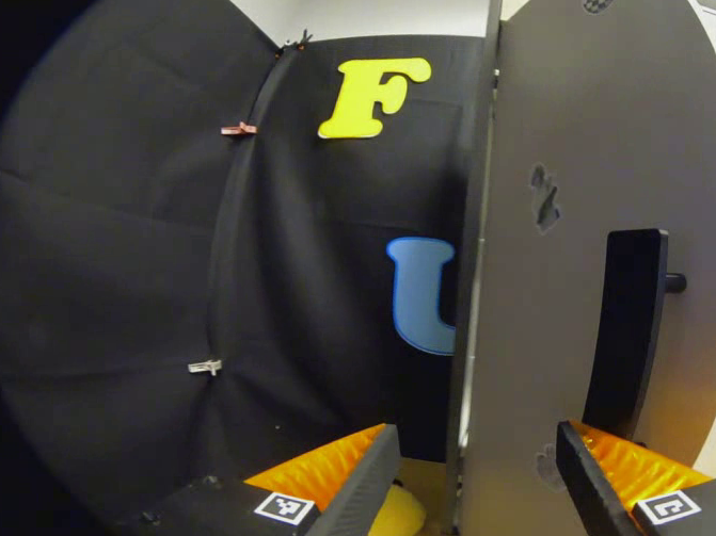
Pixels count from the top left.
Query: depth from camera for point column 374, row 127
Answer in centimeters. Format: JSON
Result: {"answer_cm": 87}
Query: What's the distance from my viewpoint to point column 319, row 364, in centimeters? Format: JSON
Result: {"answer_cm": 90}
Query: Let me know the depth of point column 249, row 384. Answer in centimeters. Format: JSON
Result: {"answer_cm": 93}
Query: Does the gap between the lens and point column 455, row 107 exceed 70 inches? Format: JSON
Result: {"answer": false}
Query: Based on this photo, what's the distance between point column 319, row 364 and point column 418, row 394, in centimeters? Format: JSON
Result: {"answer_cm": 28}
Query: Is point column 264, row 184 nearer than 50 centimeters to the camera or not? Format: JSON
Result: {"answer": false}
